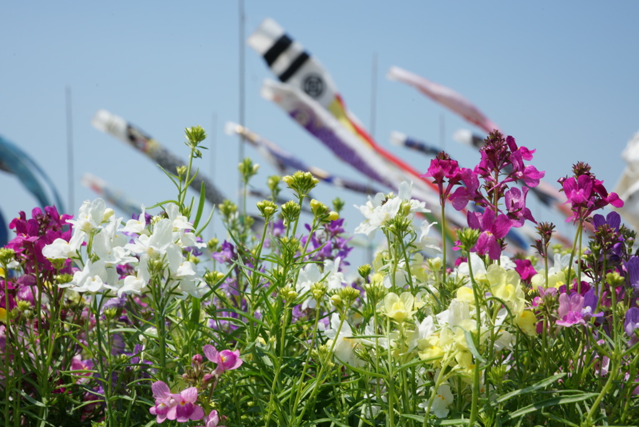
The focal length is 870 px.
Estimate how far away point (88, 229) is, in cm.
72.8
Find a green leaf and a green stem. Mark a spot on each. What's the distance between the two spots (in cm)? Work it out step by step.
Green leaf: at (529, 389), depth ≈ 63.1 cm
Green stem: at (444, 239), depth ≈ 69.3 cm
Offset in the image plane ≈ 11.8 cm
Depth offset = 69.3 - 63.1 = 6.2 cm
Total distance = √(offset in the image plane² + depth offset²) = √(11.8² + 6.2²) = 13.3 cm
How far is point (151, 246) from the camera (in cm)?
68.9
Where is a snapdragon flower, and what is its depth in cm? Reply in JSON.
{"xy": [387, 209], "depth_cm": 74.4}
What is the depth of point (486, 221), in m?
0.70
